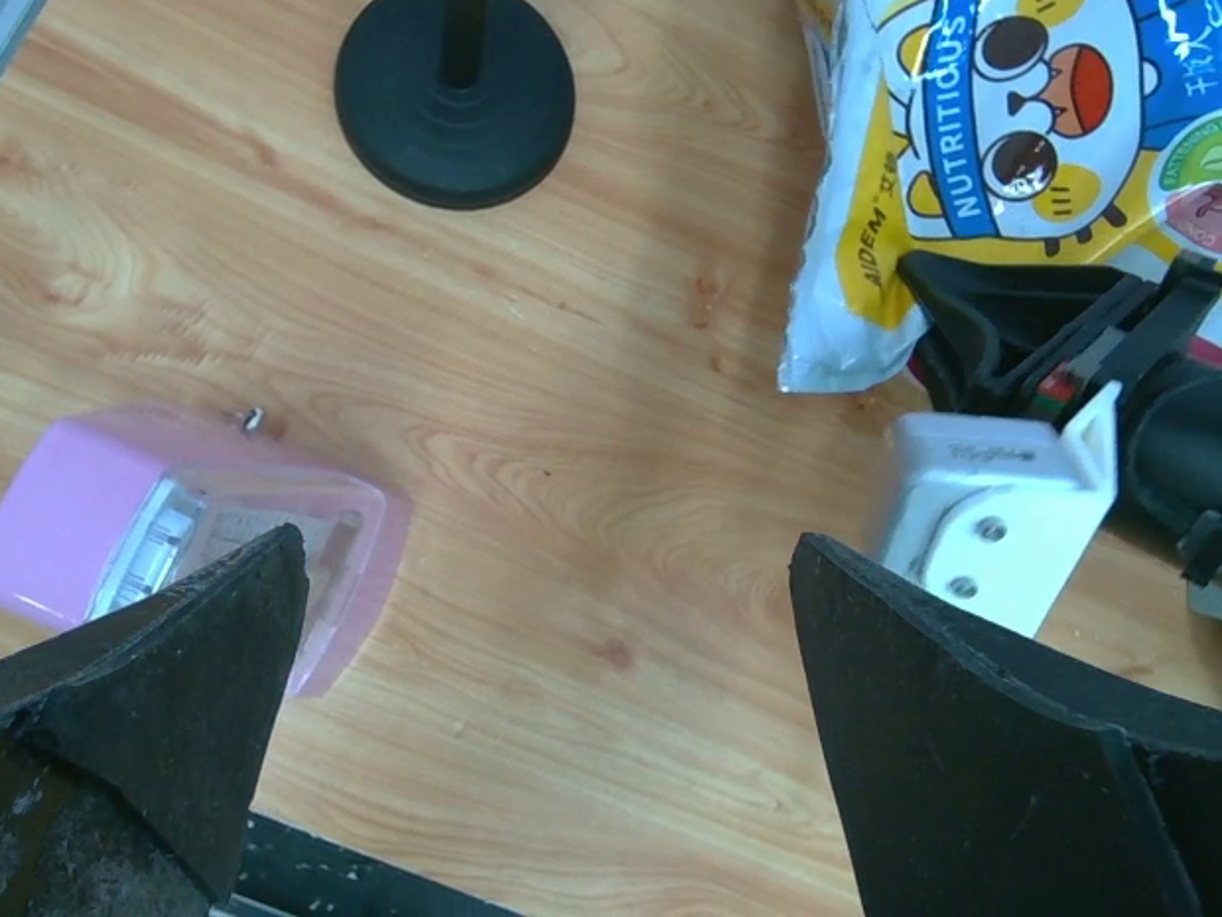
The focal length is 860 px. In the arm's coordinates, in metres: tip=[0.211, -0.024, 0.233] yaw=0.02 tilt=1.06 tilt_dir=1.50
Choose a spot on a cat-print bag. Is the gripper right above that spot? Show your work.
Cat-print bag: at (1083, 117)
Spot straight below the gripper: (467, 576)
Gap right in the image ≈ 0.191 m
Gap up in the image ≈ 0.149 m
Image right, in the arm's axes = (cos(yaw), sin(yaw)) = (cos(0.02), sin(0.02)) = (1.000, 0.020)
Image up, in the arm's axes = (-sin(yaw), cos(yaw)) = (-0.020, 1.000)
Move = gap right * image right + gap up * image up = 0.191 * (1.000, 0.020) + 0.149 * (-0.020, 1.000) = (0.188, 0.153) m
Target = tip + move = (0.211, -0.024) + (0.188, 0.153) = (0.399, 0.129) m
Distance to move = sqrt(0.188^2 + 0.153^2) = 0.242 m
Lined up (within 0.02 m)? 0.242 >= 0.02, so no
